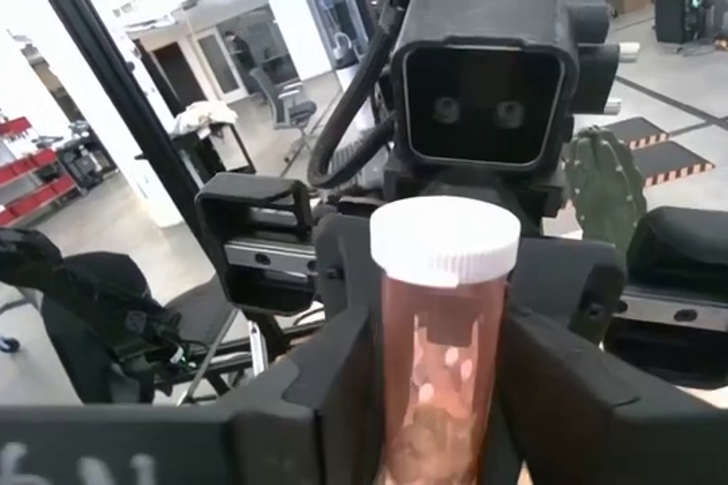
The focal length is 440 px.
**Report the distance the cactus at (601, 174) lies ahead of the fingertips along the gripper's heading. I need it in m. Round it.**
0.31 m.

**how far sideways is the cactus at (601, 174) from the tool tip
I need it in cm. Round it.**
Right: 18 cm.

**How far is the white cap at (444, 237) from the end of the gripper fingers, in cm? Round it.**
4 cm.

